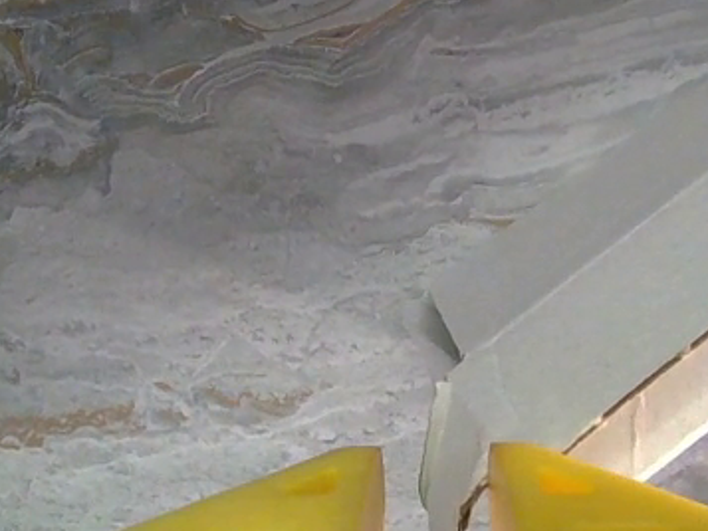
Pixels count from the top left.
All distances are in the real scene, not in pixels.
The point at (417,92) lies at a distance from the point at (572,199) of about 6 cm.
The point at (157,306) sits 25 cm from the camera.
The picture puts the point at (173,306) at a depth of 25 cm.
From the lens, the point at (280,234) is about 25 cm away.
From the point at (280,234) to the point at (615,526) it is 18 cm.
